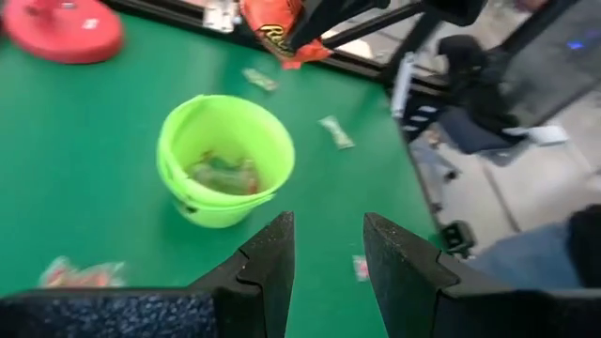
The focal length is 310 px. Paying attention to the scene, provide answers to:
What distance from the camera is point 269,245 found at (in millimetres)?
77

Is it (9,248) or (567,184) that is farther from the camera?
(567,184)

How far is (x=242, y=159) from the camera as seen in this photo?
43.7cm

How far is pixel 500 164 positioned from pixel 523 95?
39.9cm

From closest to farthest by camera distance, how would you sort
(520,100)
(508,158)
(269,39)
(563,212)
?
(269,39)
(520,100)
(508,158)
(563,212)

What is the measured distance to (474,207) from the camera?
6.839ft

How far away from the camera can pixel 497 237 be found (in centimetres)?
200.3

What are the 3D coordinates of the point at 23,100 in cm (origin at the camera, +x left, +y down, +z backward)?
(36.8, -9.4, -39.7)

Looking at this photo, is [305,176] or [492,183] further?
[492,183]

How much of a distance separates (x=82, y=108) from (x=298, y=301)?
0.400 metres

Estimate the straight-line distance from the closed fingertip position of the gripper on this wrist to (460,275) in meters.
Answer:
0.052

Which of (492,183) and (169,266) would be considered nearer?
(169,266)

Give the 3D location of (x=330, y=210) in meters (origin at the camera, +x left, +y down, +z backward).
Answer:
(-0.044, 0.063, -0.496)

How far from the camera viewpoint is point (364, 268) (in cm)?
45.9

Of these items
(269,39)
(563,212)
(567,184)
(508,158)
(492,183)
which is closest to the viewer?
(269,39)

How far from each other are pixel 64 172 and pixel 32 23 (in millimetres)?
246

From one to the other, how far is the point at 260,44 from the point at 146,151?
35.4 cm

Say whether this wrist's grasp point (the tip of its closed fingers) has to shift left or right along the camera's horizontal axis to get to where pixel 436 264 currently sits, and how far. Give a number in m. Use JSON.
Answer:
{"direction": "right", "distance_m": 0.020}

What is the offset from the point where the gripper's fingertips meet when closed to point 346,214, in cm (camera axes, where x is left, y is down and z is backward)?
(-6.1, 5.2, -39.6)

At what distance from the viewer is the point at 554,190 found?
2.666m

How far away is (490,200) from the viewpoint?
7.231 ft

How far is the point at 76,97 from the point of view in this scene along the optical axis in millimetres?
429

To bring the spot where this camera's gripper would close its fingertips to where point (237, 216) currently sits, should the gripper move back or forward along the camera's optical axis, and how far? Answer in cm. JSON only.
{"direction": "forward", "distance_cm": 26.5}

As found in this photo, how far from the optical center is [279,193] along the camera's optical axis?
1.562 feet

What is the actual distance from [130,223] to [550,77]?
1.627 m

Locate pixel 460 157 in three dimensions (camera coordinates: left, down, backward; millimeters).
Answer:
(-1223, -115, -2350)
